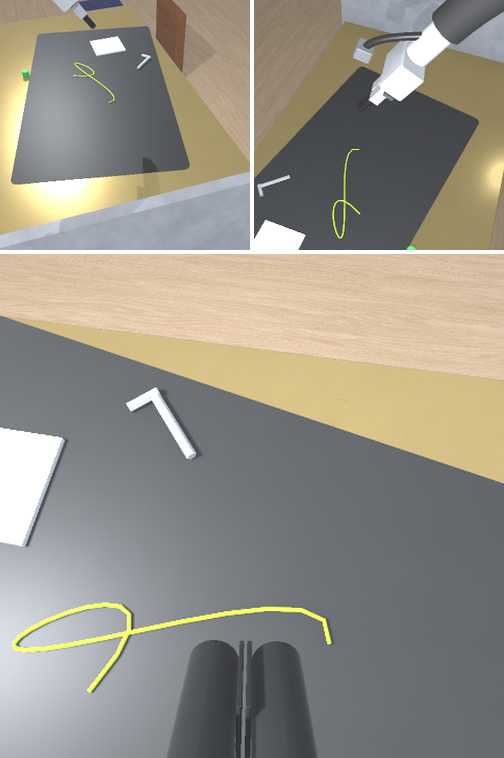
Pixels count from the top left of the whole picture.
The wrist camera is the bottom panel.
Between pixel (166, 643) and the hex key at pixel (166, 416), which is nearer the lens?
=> pixel (166, 643)
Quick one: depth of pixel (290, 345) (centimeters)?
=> 152.2 cm
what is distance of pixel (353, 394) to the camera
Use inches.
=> 14.8 in
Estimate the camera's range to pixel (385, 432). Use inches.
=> 14.3 in
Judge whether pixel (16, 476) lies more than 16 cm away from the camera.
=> yep
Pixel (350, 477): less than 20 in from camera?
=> yep
